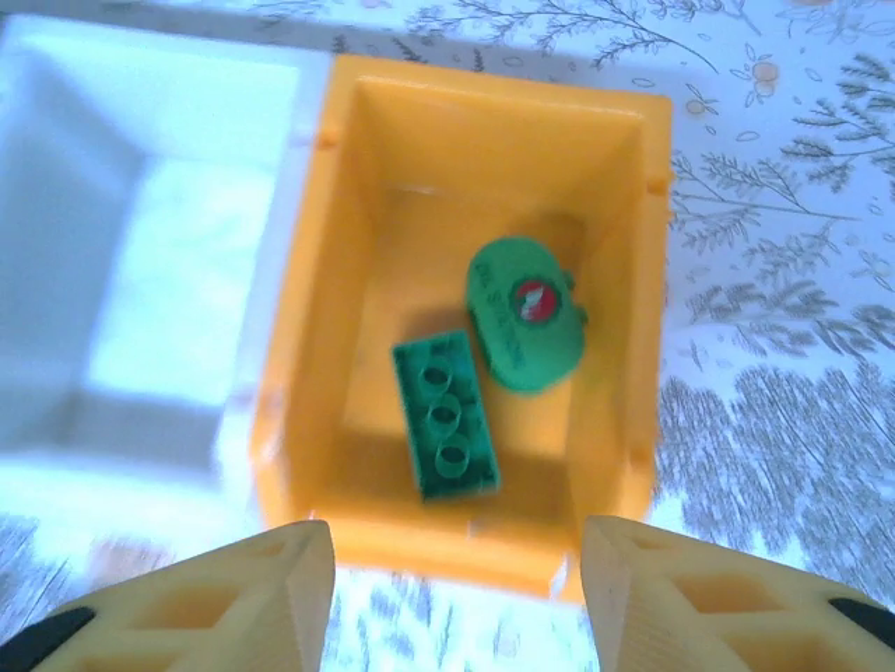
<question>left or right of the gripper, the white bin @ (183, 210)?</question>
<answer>left</answer>
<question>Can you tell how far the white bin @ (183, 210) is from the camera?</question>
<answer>262 mm</answer>
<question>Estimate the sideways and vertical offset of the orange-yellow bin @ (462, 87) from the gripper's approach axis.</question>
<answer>4 mm right and 70 mm up</answer>
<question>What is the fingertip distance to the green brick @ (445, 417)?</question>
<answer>125 mm</answer>
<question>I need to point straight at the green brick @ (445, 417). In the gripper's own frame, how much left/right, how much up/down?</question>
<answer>3 mm left and 50 mm down</answer>
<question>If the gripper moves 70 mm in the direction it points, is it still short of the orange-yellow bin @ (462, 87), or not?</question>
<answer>yep</answer>
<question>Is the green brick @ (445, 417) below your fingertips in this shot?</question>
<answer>nope</answer>
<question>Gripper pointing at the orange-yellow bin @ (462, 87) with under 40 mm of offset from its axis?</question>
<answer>nope</answer>
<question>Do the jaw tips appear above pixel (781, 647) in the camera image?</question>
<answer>yep</answer>
